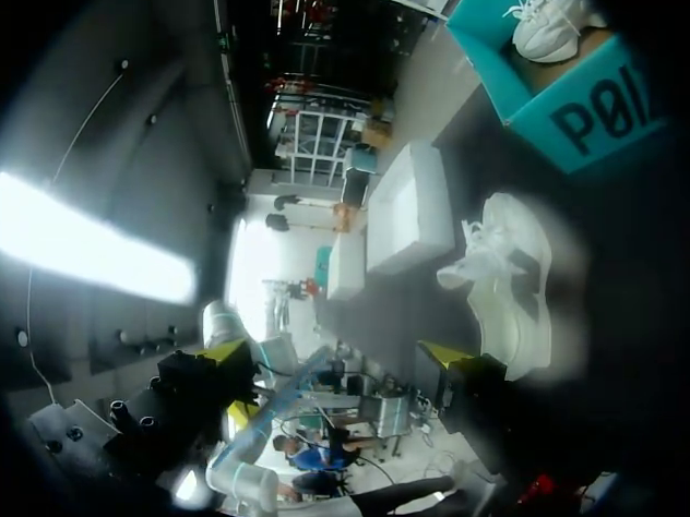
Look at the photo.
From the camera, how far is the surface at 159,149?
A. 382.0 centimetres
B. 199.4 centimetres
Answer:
B
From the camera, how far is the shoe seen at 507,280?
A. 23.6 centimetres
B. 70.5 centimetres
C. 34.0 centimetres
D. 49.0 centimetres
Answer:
A
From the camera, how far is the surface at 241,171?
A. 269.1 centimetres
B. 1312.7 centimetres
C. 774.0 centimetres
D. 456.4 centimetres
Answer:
D
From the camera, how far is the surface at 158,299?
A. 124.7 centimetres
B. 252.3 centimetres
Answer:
B
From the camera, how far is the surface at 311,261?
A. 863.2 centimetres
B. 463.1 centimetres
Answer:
B
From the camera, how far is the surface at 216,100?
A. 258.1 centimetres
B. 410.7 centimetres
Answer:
A
